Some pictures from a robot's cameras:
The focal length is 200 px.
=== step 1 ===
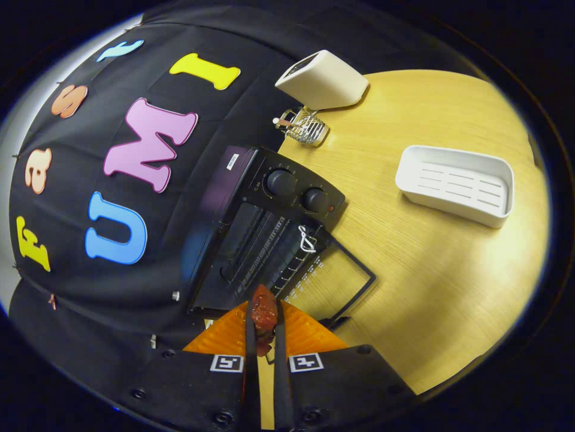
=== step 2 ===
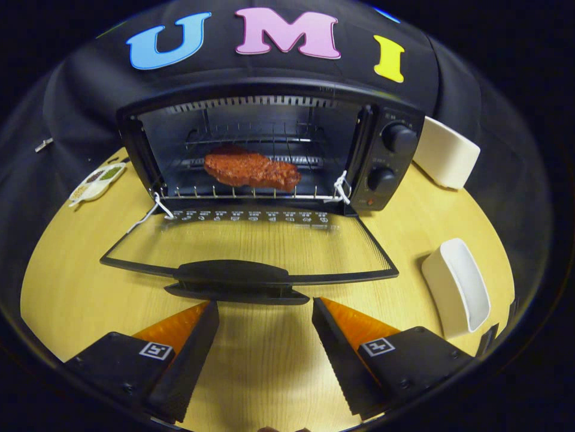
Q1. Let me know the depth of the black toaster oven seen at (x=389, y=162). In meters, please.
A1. 0.206 m.

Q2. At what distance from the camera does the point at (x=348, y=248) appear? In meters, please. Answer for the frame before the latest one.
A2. 0.302 m.

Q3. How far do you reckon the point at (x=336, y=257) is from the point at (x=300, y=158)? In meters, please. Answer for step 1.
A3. 0.335 m.

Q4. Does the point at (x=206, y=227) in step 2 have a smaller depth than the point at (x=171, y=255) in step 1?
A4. Yep.

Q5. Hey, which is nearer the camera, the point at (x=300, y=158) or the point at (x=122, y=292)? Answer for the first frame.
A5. The point at (x=300, y=158).

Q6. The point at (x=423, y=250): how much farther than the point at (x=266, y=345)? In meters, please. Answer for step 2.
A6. 0.096 m.

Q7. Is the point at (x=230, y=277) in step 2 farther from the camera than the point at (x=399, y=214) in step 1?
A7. Nope.

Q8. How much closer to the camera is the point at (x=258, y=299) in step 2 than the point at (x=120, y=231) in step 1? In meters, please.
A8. 0.432 m.

